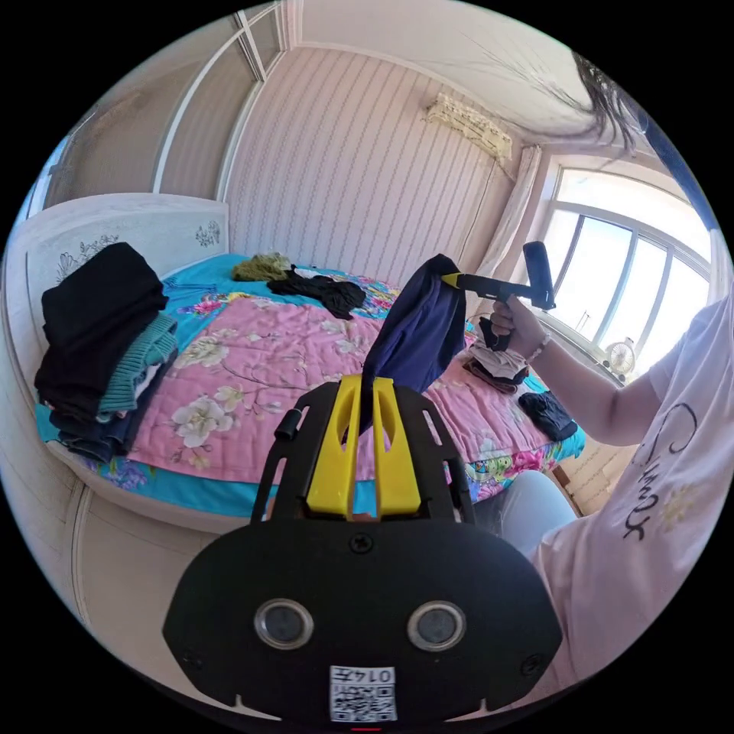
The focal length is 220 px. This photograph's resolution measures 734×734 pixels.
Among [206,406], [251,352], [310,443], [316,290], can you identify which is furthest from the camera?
[316,290]

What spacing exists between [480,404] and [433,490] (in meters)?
0.819

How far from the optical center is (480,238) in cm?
211.4

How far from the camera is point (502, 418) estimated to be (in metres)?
0.727

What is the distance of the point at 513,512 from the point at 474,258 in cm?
271.5

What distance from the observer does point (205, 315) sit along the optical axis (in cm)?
73.9

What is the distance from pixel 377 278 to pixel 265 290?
4.770 ft

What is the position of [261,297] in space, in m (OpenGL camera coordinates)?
(-0.564, 0.405, -0.998)

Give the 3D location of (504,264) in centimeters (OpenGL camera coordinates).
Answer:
(156.1, 128.2, -203.9)

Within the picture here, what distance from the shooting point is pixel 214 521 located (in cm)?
30.7

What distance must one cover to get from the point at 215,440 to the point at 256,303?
0.763 m

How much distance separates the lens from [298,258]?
1.954m

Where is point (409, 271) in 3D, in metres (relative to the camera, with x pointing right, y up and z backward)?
(0.441, 1.171, -2.248)

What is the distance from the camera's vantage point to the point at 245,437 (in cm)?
39.5

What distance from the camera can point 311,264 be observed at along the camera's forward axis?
6.626 ft

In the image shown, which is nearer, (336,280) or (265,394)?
(265,394)

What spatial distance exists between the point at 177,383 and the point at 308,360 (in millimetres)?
392

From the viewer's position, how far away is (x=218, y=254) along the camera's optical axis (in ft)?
4.787

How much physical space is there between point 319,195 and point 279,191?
40.0 centimetres

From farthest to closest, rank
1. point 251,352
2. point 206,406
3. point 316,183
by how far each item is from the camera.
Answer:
point 316,183, point 251,352, point 206,406

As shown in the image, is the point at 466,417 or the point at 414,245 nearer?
the point at 466,417

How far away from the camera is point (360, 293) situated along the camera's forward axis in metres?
1.403

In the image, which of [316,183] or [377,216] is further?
[377,216]
